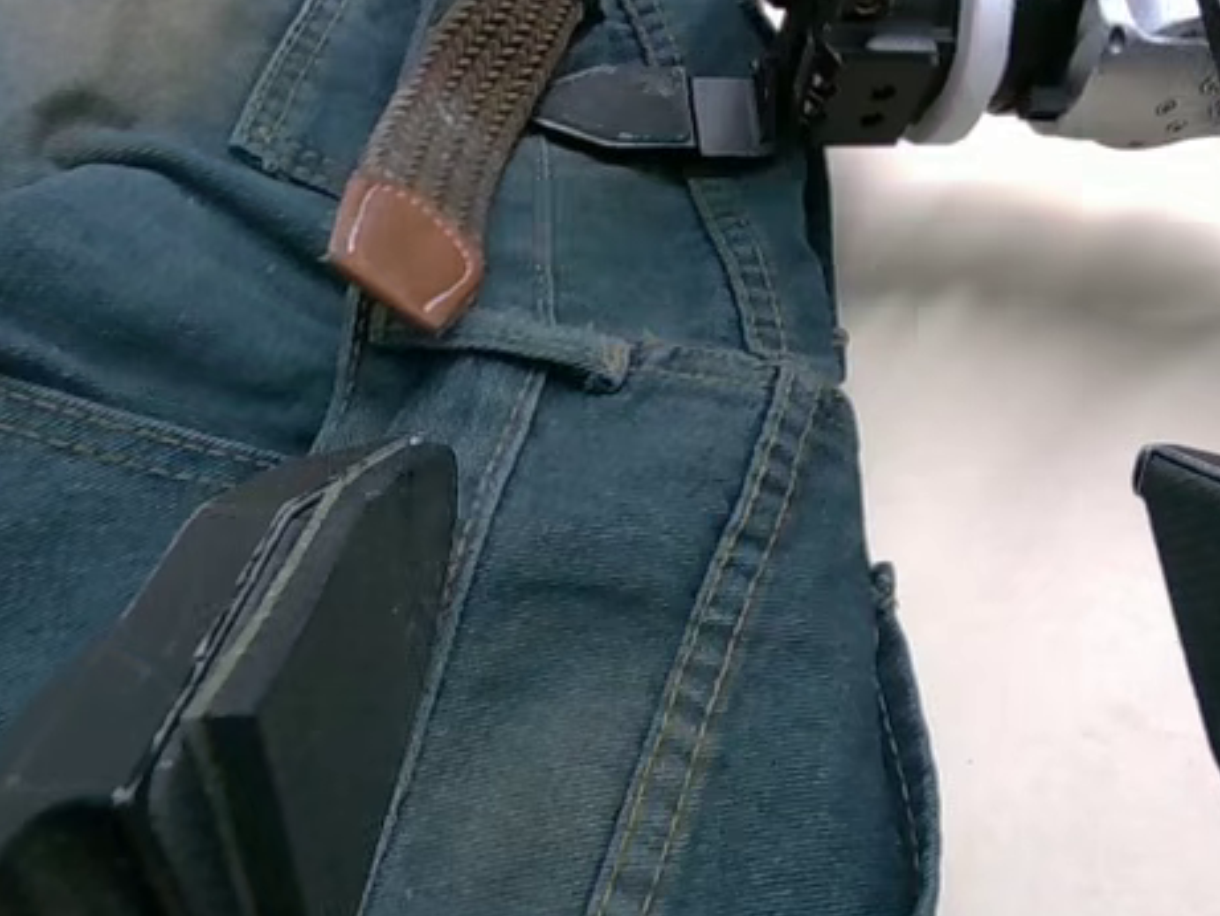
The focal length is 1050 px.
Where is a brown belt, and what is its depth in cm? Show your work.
Pixel: (422, 183)
Opposite edges: (390, 101), (511, 148)
Span in the image = √((511 − 390)² + (148 − 101)²) = 130 px
True span ≈ 3.0 cm
Depth = focal length × true span / span in the image = 1050 × 3.0 / 130 = 24.2 cm
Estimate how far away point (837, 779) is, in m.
0.19
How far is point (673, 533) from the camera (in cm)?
20.4
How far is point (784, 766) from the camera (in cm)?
19.0
